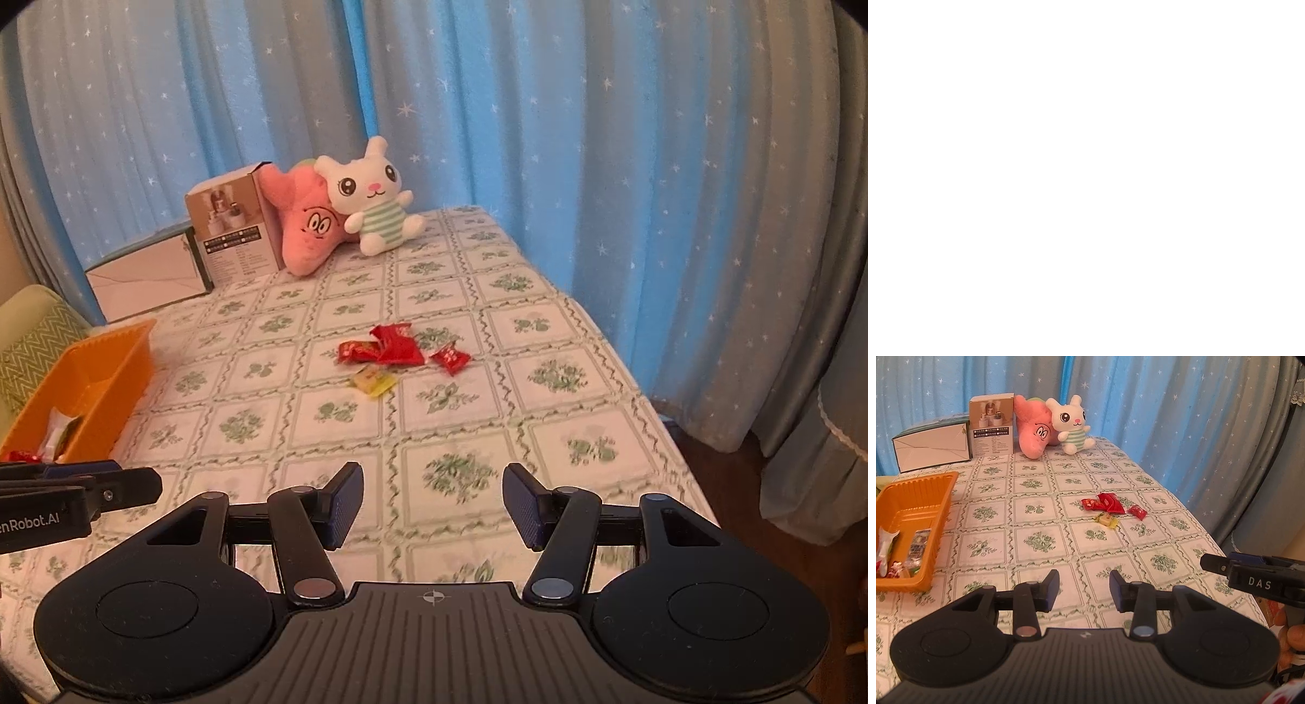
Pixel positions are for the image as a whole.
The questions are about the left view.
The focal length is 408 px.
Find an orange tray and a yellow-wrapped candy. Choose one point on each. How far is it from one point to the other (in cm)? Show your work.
Orange tray: pixel (92, 374), depth ≈ 46.3 cm
Yellow-wrapped candy: pixel (373, 381), depth ≈ 37.4 cm
Difference across the image ≈ 46.8 cm
Depth difference = 46.3 − 37.4 = 8.9 cm
Distance = √(difference across the image² + depth difference²) = √(46.8² + 8.9²) = 47.6 cm
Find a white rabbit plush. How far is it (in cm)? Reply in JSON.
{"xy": [375, 200], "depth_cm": 57.5}
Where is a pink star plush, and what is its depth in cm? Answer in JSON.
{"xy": [305, 222], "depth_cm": 60.3}
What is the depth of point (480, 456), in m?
0.304
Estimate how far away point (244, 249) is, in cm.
61.6
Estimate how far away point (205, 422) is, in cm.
37.6
